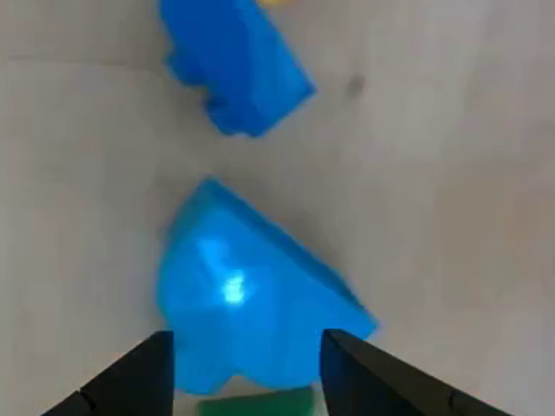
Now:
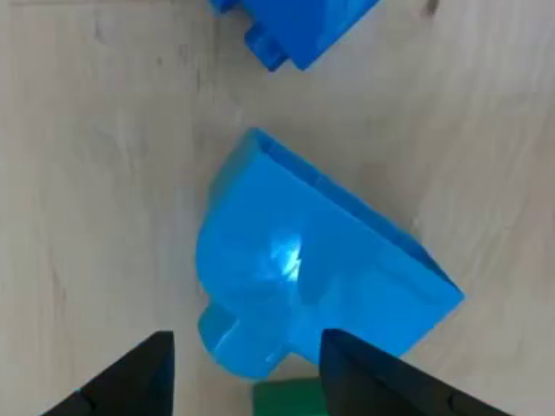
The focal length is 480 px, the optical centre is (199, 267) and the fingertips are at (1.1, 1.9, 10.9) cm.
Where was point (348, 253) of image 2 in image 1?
[285, 287]
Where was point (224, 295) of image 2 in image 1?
[181, 319]
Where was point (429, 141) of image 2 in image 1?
[355, 195]
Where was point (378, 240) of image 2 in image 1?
[310, 277]
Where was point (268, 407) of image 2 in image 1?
out of view
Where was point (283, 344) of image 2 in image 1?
[230, 363]
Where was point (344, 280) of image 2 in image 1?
[282, 310]
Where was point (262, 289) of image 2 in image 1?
[215, 314]
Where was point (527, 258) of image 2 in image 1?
[426, 295]
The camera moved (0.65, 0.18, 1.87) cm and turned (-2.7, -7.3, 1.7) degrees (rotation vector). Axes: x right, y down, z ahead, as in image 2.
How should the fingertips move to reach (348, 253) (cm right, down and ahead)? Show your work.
In image 1: (285, 287)
Lens distortion: small
Without the rotation = (285, 287) rotated by (2.7, 7.3, -1.7) degrees = (350, 261)
Shift in y = 261 − 253 = 8 px, too small to triangulate
Depth ≈ 11.3 cm
Right of the camera = (x − centre x) × depth ÷ focal length = (348 − 199) × 11.3 ÷ 480 = 3.5 cm
Down from the camera = (y − centre y) × depth ÷ focal length = (253 − 267) × 11.3 ÷ 480 = -0.3 cm
From the fingertips = (right, down, depth) − fingertips = (3.5, -0.3, 11.3) − (1.1, 1.9, 10.9) = (2.4, -2.2, 0.4) cm
Between the fingers? no
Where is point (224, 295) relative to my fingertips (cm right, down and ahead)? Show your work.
In image 1: (181, 319)
Lens distortion: small
Without the rotation = (181, 319) rotated by (2.7, 7.3, -1.7) degrees = (243, 296)
Shift in x = 243 − 224 = 19 px
Pixels from centre = 243 − 199 = 44 px
Depth = (focal length × move right − pixels from centre × move ahead) ÷ shift = (480 × 0.65 − 44 × 1.87) ÷ 19 = (312 − 82.28) ÷ 19 = 229.72 ÷ 19 = 12.1 cm
Right of the camera = (x − centre x) × depth ÷ focal length = (224 − 199) × 12.1 ÷ 480 = 0.6 cm
Down from the camera = (y − centre y) × depth ÷ focal length = (295 − 267) × 12.1 ÷ 480 = 0.7 cm
From the fingertips = (right, down, depth) − fingertips = (0.6, 0.7, 12.1) − (1.1, 1.9, 10.9) = (-0.5, -1.2, 1.2) cm
Between the fingers? no
